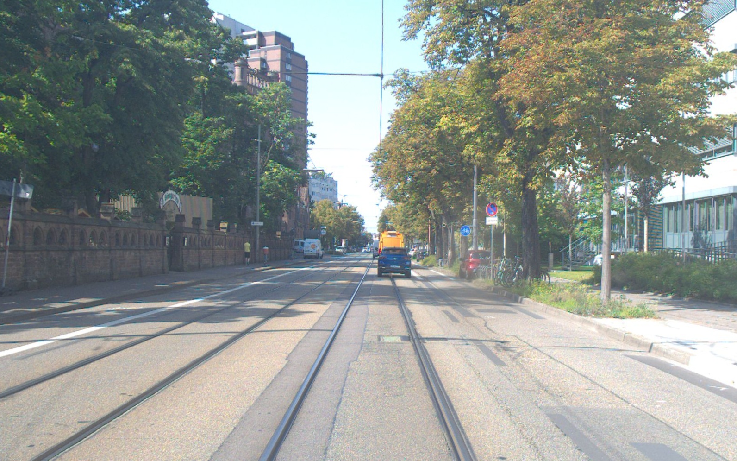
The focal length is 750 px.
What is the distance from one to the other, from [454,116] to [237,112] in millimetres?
34125

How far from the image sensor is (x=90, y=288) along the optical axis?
25.4 m

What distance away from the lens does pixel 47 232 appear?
23.9 m

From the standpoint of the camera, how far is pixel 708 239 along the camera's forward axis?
36.0 m

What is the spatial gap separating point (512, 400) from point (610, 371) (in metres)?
2.69

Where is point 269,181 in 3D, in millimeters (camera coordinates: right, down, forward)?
(-9002, -4239, 68434)

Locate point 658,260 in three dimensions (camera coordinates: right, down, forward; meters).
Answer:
(10.82, 1.05, 27.46)

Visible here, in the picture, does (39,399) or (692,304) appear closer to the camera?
(39,399)

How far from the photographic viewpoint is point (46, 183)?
37360 millimetres

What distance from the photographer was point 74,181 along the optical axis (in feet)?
118

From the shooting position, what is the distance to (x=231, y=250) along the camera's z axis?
52.2 metres

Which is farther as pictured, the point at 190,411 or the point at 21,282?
the point at 21,282

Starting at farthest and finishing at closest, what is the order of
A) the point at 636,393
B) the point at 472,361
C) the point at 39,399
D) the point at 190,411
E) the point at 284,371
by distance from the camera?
the point at 472,361
the point at 284,371
the point at 636,393
the point at 39,399
the point at 190,411

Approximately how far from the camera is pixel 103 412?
7.06 metres

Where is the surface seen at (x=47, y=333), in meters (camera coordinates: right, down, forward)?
(-5.84, 1.79, 13.78)

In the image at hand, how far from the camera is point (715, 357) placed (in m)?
10.6

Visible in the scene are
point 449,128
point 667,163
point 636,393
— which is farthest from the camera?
point 449,128

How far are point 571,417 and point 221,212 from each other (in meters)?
56.8

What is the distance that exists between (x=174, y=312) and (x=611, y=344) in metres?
10.3

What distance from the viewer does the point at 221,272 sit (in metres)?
42.3

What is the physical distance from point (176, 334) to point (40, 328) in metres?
3.18

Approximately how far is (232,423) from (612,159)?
1430 centimetres

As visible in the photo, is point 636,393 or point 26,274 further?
point 26,274
